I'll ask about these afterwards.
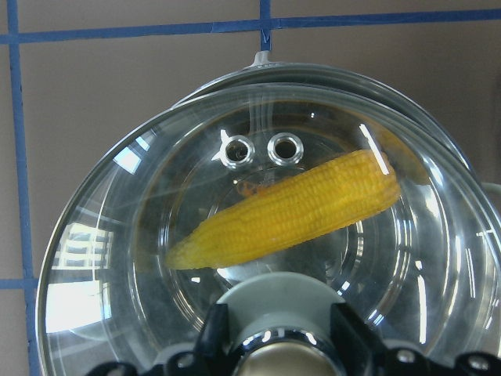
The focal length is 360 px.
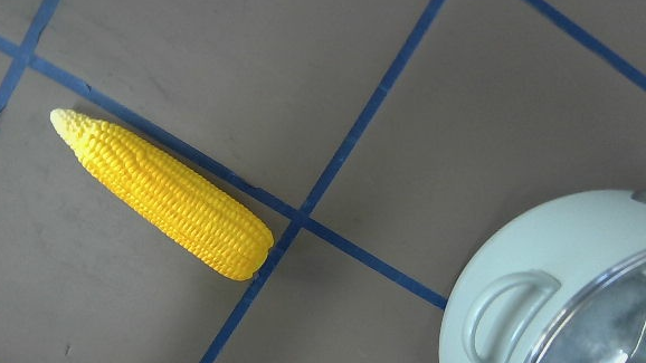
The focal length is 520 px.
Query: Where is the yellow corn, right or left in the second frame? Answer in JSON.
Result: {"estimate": "left"}
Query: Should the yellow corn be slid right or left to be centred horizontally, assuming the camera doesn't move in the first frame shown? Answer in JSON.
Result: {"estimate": "left"}
